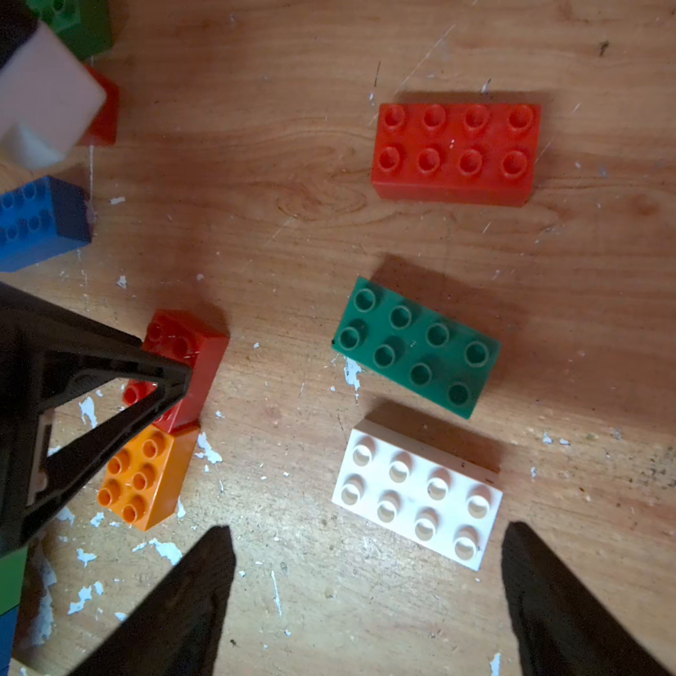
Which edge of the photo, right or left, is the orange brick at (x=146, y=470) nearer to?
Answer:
left
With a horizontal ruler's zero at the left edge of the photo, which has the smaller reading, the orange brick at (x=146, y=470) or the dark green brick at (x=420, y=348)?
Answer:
the orange brick
